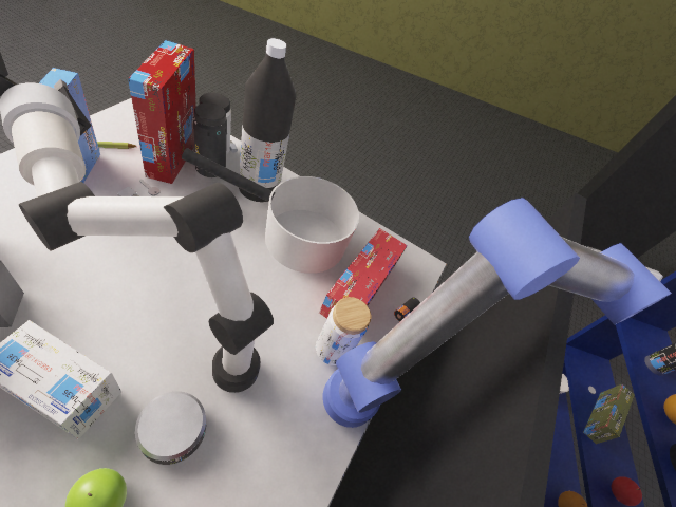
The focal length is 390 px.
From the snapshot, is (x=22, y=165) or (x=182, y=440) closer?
(x=22, y=165)

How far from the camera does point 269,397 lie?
1.911 ft

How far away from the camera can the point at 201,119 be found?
0.717m

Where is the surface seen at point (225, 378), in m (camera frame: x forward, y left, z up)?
(0.549, 0.160, -0.178)

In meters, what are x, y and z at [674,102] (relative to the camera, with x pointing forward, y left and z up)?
(1.422, -1.239, 0.554)

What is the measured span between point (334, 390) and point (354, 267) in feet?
0.702

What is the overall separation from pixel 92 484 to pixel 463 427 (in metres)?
0.445

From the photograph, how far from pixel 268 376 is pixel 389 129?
199.9 cm

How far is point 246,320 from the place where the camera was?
1.478 feet

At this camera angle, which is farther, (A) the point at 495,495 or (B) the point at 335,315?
(B) the point at 335,315

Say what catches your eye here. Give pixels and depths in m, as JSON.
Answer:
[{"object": "box", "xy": [55, 379], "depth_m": 0.462}, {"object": "bottle", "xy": [266, 119], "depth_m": 0.666}, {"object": "jar", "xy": [342, 330], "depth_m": 0.547}]

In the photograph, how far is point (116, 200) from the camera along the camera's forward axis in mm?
384

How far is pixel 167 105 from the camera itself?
0.667 meters

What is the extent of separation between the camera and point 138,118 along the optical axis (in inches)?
26.68

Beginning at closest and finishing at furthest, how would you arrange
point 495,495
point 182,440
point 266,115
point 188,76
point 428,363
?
point 495,495, point 182,440, point 266,115, point 188,76, point 428,363

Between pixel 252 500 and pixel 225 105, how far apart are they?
696 mm

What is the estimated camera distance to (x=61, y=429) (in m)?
0.495

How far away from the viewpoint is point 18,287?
0.568m
